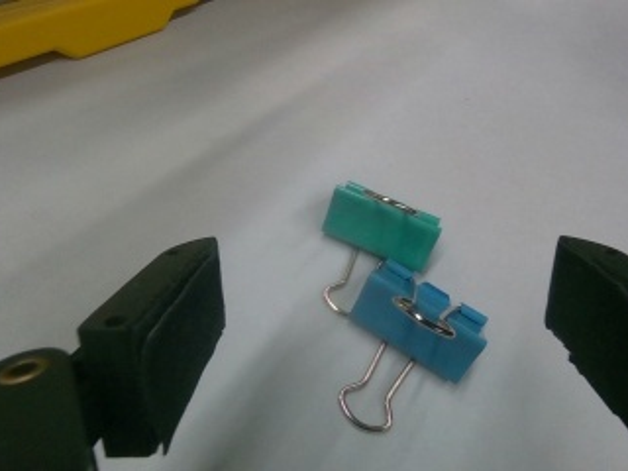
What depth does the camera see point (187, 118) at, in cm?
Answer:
Approx. 19.9 cm.
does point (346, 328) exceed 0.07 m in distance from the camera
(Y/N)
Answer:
Y.
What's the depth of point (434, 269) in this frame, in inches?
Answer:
Approx. 6.6 in.
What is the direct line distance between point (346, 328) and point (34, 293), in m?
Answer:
Approx. 0.102 m.
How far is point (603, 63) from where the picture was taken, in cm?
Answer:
Approx. 29.0 cm.
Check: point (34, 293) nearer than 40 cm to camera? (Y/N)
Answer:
Y.
